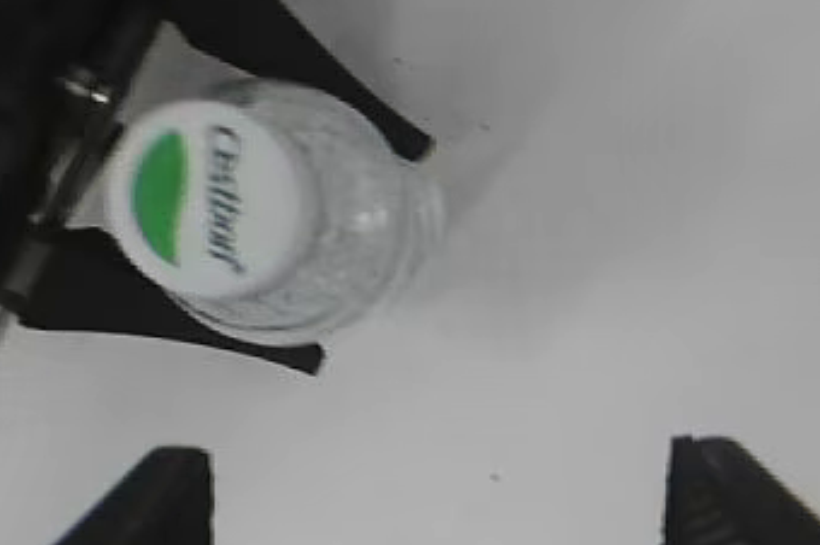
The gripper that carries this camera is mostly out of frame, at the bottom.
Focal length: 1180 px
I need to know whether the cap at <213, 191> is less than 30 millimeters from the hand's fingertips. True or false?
false
